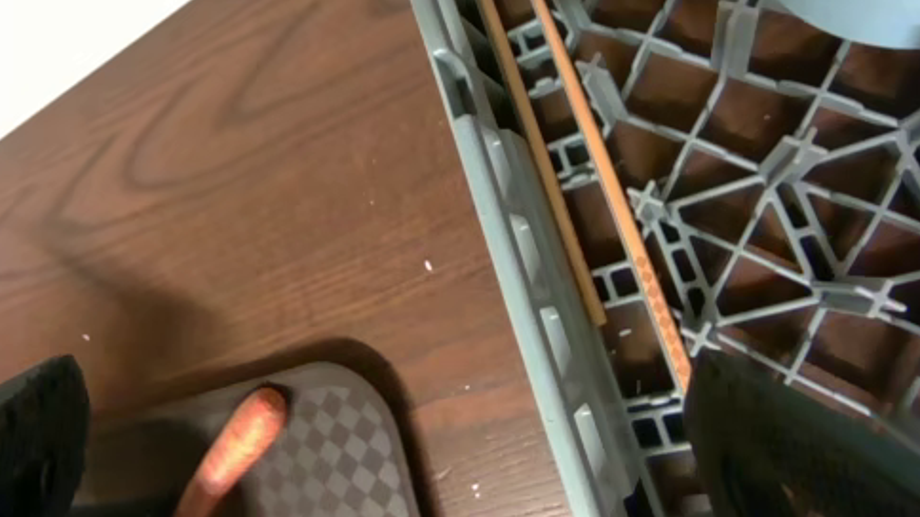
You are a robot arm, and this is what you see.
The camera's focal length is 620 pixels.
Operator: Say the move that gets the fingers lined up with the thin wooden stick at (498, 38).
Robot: 0.066 m to the right and 0.002 m up
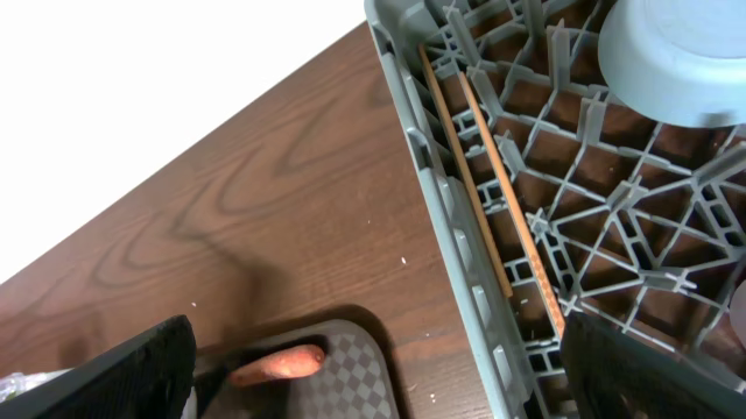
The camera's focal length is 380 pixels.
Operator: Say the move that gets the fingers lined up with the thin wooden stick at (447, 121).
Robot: 0.066 m to the right and 0.002 m up
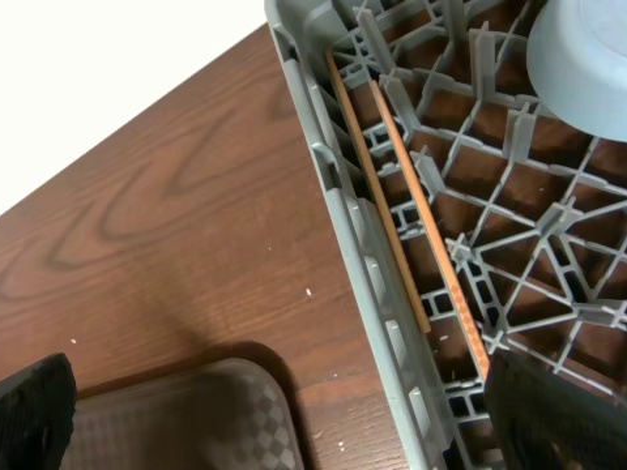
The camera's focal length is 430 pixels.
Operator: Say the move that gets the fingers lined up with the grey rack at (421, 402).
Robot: 0.084 m to the right and 0.113 m down
